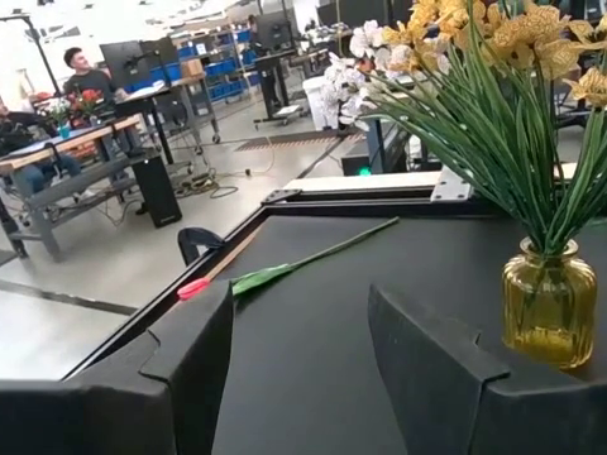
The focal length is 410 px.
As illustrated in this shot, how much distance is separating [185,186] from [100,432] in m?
4.50

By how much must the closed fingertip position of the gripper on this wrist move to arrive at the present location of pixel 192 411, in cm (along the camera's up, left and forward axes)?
(-1.1, 1.9, -4.3)

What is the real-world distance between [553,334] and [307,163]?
395.0cm

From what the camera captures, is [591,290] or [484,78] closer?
[484,78]

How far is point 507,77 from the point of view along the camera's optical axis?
0.25 metres

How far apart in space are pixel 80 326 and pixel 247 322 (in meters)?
2.29

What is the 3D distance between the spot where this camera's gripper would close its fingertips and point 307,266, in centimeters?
45.2

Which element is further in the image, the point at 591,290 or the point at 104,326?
the point at 104,326

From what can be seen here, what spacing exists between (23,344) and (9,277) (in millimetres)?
1281

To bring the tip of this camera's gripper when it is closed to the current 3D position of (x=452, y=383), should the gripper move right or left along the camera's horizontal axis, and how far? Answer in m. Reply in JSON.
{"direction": "right", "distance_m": 0.024}

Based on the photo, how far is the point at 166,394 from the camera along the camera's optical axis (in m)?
0.05

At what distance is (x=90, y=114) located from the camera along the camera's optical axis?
12.104ft

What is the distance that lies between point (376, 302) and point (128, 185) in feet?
13.64

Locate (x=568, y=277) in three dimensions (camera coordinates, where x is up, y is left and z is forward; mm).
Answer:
(-36, -191, 312)

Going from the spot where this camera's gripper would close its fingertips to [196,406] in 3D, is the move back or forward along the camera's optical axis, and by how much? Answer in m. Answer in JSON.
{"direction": "back", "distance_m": 0.041}

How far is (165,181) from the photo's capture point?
3471 millimetres

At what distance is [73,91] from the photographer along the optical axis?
3684 millimetres

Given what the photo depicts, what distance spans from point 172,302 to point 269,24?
5367mm

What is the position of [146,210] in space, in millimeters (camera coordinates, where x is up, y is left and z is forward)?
(171, 1572, 3965)

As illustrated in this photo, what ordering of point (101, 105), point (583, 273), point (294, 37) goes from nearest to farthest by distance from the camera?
1. point (583, 273)
2. point (101, 105)
3. point (294, 37)

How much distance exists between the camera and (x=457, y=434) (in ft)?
0.23

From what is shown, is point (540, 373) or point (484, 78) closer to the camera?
point (540, 373)

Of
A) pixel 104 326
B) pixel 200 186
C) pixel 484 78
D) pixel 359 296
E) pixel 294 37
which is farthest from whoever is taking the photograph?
pixel 294 37

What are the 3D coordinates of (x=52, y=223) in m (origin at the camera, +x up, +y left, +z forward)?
(0.040, 2.204, 3.405)

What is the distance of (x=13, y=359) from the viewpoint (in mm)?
2154

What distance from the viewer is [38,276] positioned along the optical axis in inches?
123.31

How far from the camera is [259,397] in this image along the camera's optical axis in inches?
14.38
